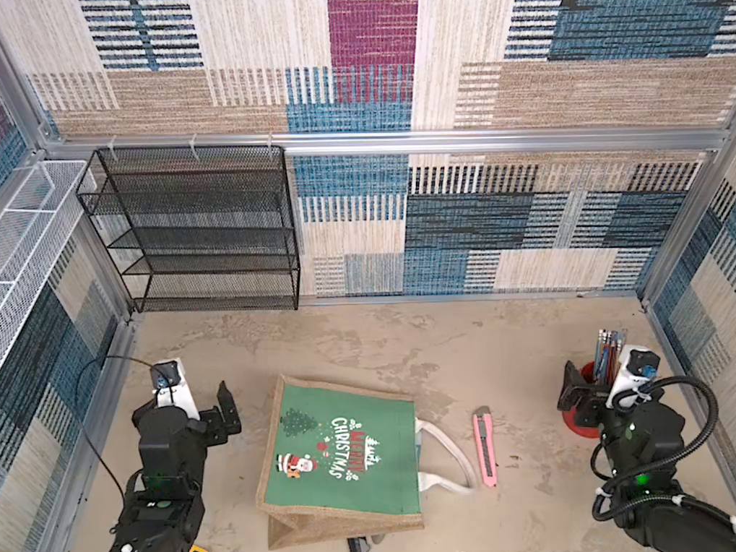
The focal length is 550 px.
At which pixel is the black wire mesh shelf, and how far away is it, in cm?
(166, 225), 113.0 cm
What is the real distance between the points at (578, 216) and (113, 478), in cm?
96.9
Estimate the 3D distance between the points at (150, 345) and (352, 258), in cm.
47.0
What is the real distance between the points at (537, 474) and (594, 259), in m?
0.527
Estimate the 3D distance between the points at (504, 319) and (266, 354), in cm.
52.0
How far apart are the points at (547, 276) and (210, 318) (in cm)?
76.0
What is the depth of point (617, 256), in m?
1.199
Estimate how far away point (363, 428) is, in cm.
91.9
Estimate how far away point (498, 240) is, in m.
1.165
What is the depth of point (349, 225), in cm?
113.2
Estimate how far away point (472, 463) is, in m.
0.972
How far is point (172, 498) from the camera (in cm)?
65.9
